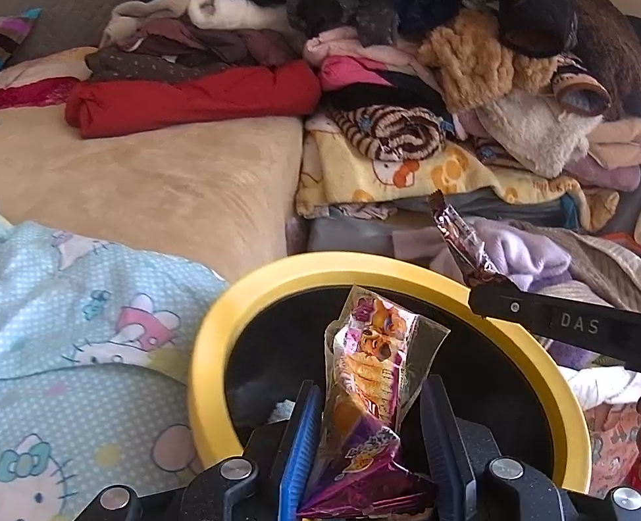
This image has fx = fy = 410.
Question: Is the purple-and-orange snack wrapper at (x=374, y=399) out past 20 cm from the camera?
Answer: no

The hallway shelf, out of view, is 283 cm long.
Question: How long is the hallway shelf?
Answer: 283 cm

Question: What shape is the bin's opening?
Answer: It's round.

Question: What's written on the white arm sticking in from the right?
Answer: The arm is black; it says DAS.

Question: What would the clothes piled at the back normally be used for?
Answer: They're for wearing.

